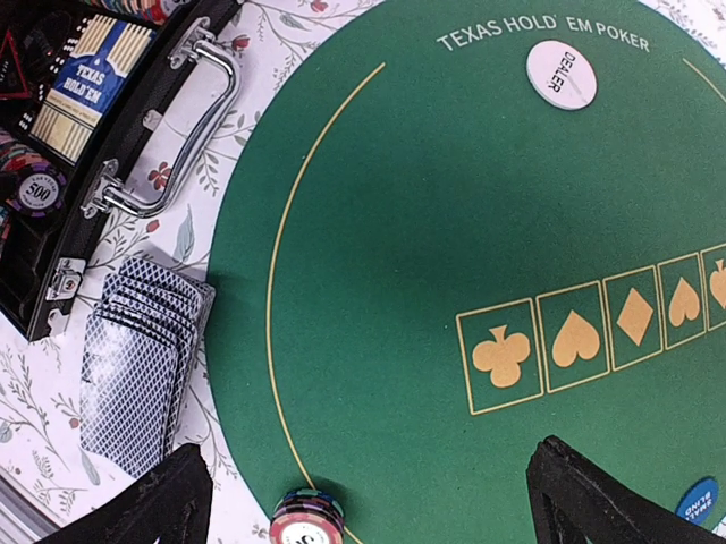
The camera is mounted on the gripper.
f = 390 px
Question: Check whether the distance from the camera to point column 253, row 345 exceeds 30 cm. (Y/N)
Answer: N

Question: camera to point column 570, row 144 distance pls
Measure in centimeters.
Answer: 19.2

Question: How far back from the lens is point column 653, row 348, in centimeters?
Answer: 18.9

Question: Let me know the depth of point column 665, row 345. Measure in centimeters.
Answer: 18.9

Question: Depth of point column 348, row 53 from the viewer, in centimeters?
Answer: 19.6

